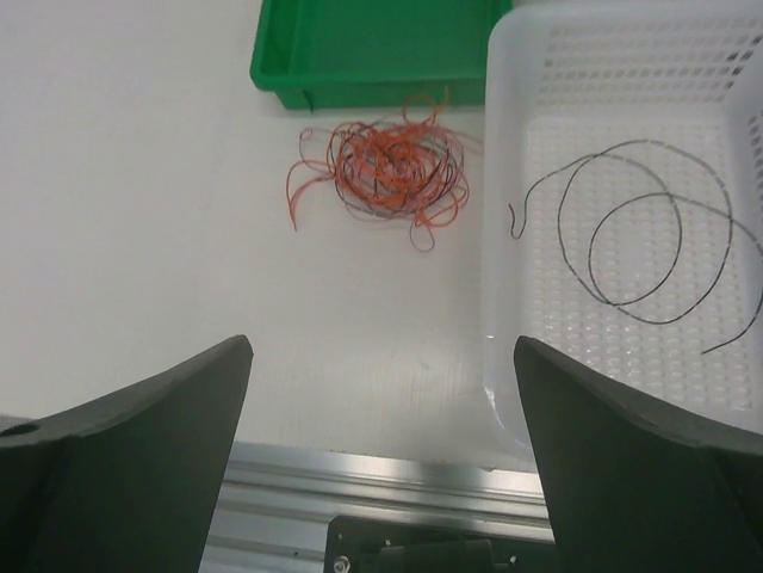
- lateral gap from the fingertips to the perforated white basket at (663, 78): Right 0.250 metres
- the perforated white basket depth along approach from the fingertips: 0.325 metres
